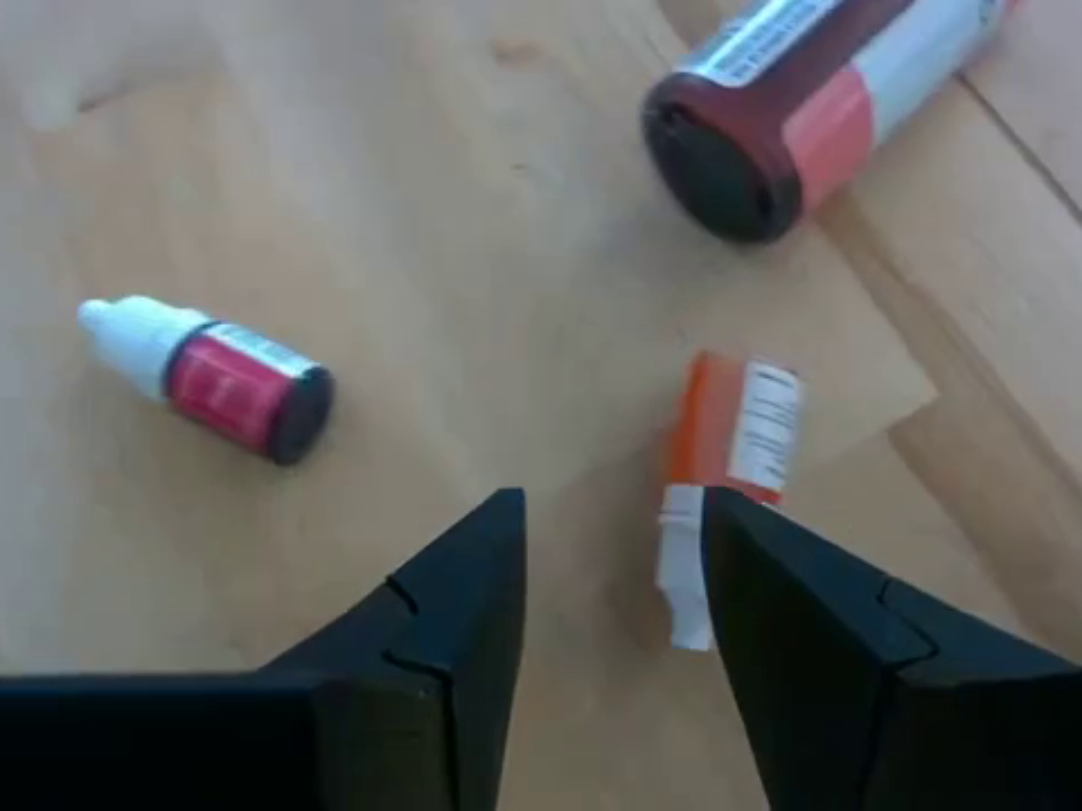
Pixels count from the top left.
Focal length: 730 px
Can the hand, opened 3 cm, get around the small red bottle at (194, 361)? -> yes
